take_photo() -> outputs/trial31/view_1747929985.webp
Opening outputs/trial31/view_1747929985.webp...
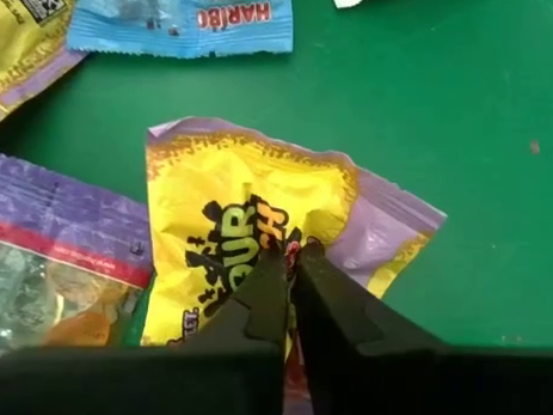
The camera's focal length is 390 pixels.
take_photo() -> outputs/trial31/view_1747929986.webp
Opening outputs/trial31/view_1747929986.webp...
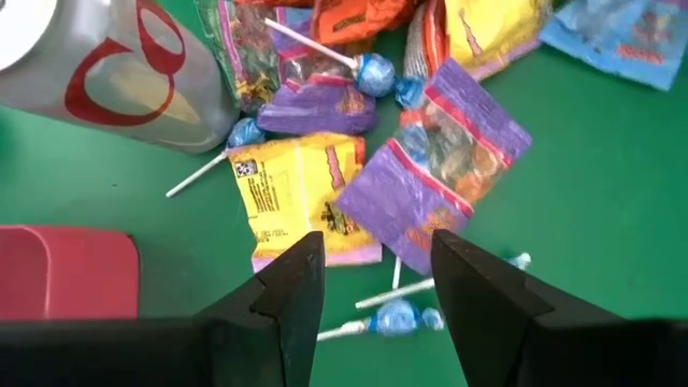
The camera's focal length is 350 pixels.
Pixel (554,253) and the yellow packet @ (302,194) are 144 mm apart.
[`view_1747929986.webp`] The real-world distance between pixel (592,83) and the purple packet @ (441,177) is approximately 104 mm.
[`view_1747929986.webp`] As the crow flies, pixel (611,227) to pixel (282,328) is 202 mm.
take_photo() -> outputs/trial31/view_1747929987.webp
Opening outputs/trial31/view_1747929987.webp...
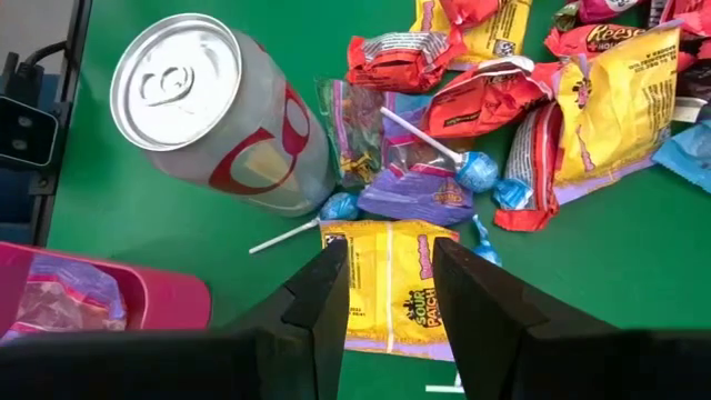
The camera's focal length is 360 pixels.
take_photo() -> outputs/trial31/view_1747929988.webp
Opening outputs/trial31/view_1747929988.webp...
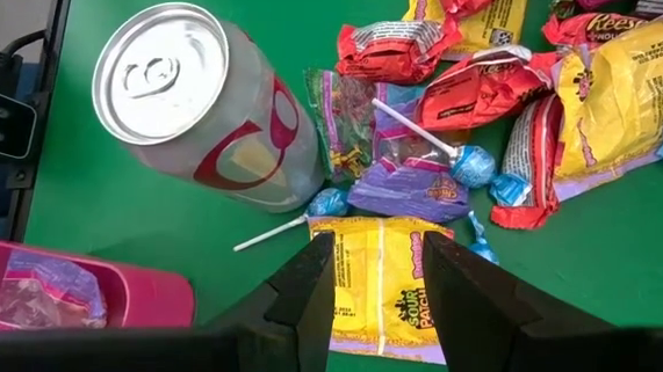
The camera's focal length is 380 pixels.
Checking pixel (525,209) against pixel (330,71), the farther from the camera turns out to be pixel (330,71).
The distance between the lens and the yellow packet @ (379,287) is 201 mm.
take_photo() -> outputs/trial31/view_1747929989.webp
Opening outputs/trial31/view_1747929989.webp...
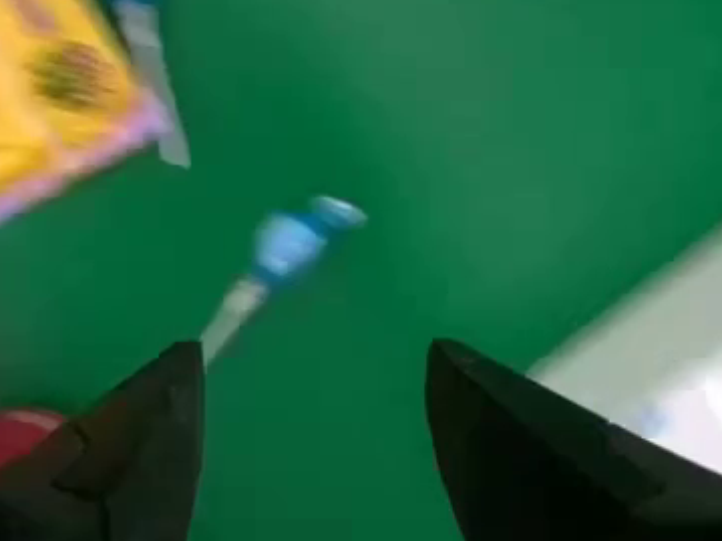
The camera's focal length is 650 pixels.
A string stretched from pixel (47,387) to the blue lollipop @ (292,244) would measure 113 mm.
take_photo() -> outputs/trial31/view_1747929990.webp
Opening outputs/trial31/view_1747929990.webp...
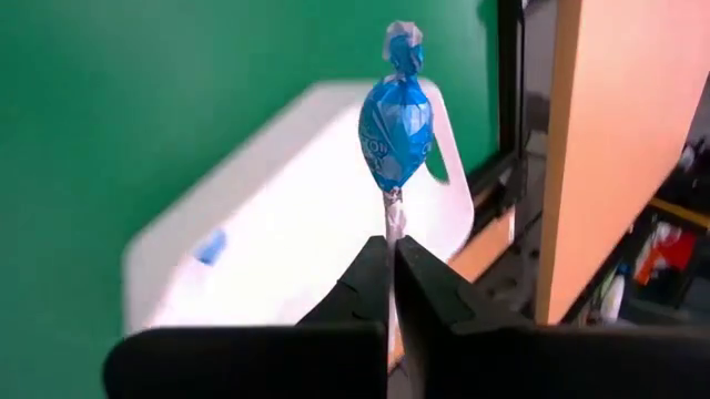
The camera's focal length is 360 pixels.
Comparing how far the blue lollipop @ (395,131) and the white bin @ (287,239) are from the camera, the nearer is the blue lollipop.
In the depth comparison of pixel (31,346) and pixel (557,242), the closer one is pixel (31,346).
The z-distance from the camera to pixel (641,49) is 536 mm.
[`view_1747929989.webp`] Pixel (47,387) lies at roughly 239 mm from the camera.
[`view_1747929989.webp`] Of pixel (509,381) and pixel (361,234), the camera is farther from pixel (361,234).
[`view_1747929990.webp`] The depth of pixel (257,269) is 252 mm.
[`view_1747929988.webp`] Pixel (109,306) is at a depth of 245 mm.
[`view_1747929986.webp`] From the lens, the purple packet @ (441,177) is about 185 mm away.
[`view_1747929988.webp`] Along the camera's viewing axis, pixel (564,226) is 199 mm out.
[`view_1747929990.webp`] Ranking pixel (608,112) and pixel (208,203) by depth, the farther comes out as pixel (608,112).
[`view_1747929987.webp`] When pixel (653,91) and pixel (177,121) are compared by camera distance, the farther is pixel (653,91).
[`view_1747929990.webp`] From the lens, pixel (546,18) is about 362 mm away.
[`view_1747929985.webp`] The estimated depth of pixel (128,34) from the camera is 112 mm.
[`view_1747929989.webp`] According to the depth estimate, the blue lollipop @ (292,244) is 230 mm from the camera.
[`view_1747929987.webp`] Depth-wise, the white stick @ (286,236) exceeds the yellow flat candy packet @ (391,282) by 31 mm.
